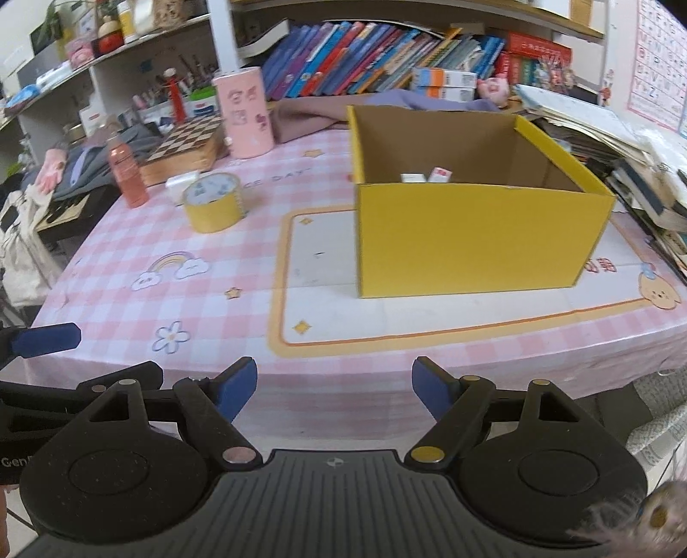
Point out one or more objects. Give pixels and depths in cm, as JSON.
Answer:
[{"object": "orange bottle", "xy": [127, 174], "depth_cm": 42.9}, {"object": "pink checked tablecloth", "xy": [129, 241], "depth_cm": 40.5}, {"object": "wooden chessboard box", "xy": [187, 146], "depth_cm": 51.1}, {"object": "pink canister", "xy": [243, 114], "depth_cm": 48.4}, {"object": "small white block", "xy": [180, 185], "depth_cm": 42.6}, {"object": "yellow cardboard box", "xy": [472, 236], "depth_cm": 23.8}]

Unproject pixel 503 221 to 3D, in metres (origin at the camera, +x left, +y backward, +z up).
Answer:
(-0.136, -0.226, 0.051)

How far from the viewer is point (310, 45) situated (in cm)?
59.6

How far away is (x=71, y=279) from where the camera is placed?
0.361m

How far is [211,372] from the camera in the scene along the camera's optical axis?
0.255 metres

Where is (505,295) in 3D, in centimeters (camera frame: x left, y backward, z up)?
(-17.1, -28.4, -1.0)

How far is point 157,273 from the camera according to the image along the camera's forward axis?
0.348 meters

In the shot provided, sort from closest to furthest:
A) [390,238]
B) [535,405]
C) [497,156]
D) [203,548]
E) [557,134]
[203,548]
[535,405]
[390,238]
[497,156]
[557,134]

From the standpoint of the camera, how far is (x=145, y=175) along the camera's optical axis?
1.659 ft

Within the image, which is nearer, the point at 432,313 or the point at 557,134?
the point at 432,313

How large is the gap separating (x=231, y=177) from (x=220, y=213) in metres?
0.068

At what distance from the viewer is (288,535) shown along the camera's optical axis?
0.122ft

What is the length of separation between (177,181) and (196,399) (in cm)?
43.9

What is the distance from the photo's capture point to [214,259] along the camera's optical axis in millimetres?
355

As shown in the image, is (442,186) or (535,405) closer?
(535,405)

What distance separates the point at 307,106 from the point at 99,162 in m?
0.476

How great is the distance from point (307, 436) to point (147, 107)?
0.962m

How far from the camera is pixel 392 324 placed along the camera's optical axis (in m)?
0.276
